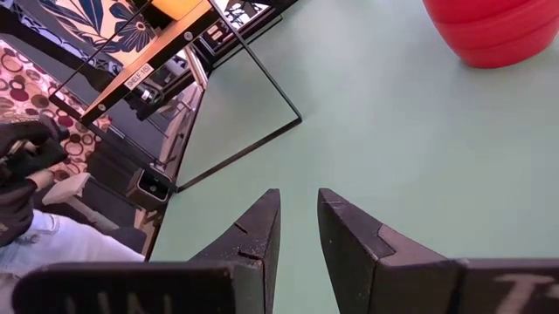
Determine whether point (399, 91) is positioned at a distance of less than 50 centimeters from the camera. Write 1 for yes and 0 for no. 1
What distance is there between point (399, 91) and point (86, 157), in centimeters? Measured in 3D, the distance from point (399, 91) to point (86, 157) is 291.7 centimeters.
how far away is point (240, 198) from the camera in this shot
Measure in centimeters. From the viewpoint of this photo, point (240, 198) is 29.5 centimeters away.
